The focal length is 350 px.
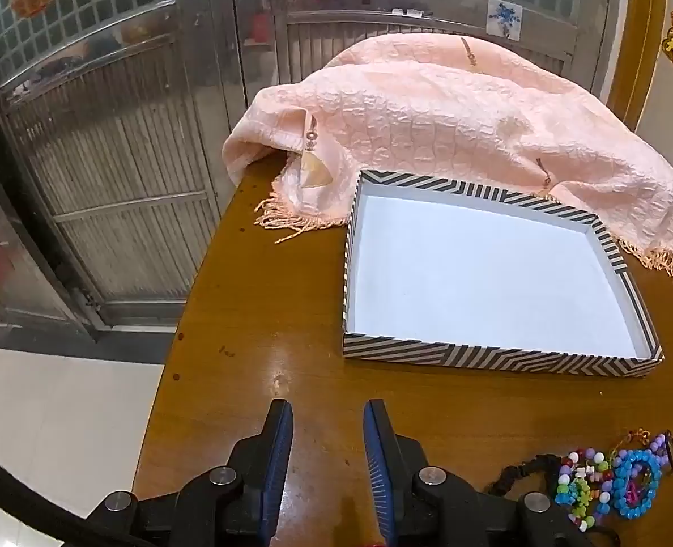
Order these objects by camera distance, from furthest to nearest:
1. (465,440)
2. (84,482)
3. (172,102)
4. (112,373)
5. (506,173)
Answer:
1. (112,373)
2. (84,482)
3. (172,102)
4. (506,173)
5. (465,440)

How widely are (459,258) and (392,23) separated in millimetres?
517

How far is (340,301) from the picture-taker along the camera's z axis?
12.39 inches

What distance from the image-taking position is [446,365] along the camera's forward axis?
0.259m

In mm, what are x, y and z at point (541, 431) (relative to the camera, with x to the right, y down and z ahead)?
(166, 120, 223)

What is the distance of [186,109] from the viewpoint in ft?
2.245

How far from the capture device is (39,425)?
0.931m

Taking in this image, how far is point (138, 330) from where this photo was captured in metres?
1.264

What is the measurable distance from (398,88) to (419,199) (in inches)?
5.99

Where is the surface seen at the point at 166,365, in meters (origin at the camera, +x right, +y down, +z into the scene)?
(-0.147, 0.076, 0.268)

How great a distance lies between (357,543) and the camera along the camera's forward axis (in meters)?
0.174

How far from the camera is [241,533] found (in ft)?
0.188

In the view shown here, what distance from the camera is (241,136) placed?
16.55 inches

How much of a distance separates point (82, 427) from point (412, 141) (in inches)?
54.45

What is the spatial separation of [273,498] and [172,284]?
3.903 ft

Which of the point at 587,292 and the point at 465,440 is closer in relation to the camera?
the point at 465,440

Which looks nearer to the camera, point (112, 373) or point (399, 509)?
point (399, 509)

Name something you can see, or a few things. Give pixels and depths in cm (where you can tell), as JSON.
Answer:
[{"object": "pink fringed cloth", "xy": [443, 127], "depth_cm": 39.7}, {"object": "shallow striped tray", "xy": [499, 358], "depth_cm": 24.3}, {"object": "multicoloured bead bracelet", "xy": [582, 487]}, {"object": "blue bead bracelet", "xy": [638, 484]}]
